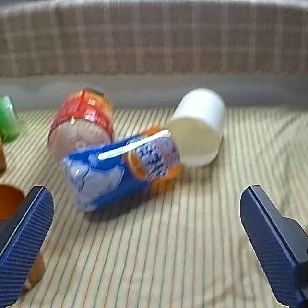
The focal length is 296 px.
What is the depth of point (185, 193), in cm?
33.5
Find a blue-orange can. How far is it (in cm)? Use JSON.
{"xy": [120, 168], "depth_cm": 30.0}
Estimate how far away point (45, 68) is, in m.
0.524
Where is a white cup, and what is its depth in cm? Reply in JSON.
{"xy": [198, 127], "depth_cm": 35.0}
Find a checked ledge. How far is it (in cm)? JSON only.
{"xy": [127, 36], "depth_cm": 48.4}
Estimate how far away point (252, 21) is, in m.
0.454
